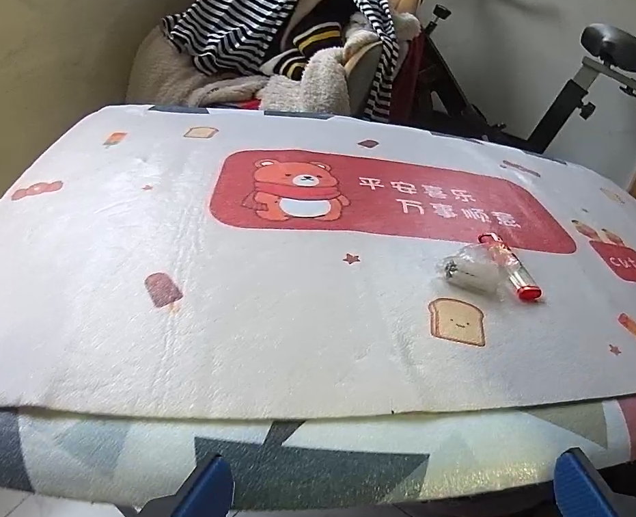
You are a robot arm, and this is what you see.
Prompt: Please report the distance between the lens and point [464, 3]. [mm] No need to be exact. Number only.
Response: 1261

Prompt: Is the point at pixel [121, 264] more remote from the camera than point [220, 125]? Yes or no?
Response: no

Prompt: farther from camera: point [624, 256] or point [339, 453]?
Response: point [624, 256]

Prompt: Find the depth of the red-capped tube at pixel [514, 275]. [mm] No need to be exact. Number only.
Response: 326

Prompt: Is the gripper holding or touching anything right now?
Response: No, the gripper's blue-tipped fingers are apart and hold nothing.

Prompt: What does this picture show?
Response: A table covered with a white cartoon-print mat has a small clear plastic bag and a red-ended tube on it, with a chair piled with clothes and an exercise bike behind.

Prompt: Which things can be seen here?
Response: A cartoon mat on a table, a clear plastic bag, a red-ended tube, striped clothes, a fluffy cloth, part of an exercise bike and two blue gripper tips.

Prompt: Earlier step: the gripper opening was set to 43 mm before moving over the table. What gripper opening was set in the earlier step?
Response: 43 mm

